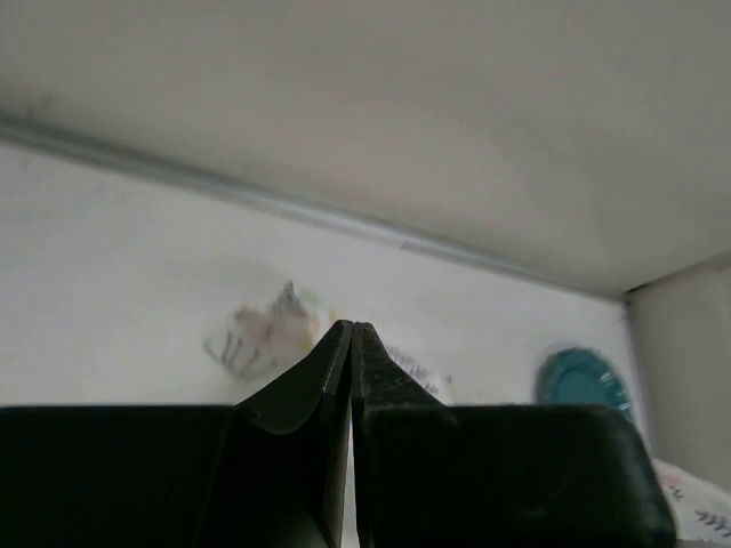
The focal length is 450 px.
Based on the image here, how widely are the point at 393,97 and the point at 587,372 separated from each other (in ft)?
1.82

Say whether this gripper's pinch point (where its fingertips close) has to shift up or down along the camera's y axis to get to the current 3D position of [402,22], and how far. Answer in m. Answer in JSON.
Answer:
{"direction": "up", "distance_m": 0.236}

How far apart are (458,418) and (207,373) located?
1.626 feet

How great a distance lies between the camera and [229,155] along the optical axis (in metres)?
0.56

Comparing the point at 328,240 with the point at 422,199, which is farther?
the point at 422,199

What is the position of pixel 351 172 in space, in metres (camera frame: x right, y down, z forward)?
(-0.023, -0.143, 0.596)

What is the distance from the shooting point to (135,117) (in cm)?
50.1

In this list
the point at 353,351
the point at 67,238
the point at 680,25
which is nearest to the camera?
the point at 353,351

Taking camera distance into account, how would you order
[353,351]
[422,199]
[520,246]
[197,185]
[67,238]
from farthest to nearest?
[520,246] > [422,199] > [197,185] > [67,238] > [353,351]

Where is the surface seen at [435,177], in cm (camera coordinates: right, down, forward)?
(9.0, -13.8, 59.8)

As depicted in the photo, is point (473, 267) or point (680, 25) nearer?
point (680, 25)

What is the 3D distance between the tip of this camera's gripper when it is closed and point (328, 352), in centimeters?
3.9

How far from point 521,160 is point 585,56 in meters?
0.16

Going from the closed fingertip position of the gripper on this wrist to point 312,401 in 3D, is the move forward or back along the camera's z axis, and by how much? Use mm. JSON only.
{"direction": "back", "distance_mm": 68}

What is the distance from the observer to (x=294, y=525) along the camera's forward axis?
0.191 ft

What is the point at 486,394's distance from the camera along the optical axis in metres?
0.64

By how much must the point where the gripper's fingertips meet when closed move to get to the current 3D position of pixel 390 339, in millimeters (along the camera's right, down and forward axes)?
(34, 63, 448)

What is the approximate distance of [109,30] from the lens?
0.39 meters

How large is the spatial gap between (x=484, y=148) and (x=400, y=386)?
0.50 meters

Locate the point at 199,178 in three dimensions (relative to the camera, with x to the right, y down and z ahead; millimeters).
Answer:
(-207, -125, 544)

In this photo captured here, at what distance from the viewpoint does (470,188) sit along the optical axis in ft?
2.04

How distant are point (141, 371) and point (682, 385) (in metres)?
0.90

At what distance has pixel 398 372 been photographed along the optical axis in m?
0.10

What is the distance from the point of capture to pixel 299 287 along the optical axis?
0.56 m

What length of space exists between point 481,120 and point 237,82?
26.2 centimetres

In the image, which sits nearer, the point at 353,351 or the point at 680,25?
the point at 353,351

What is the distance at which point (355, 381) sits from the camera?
0.301 ft
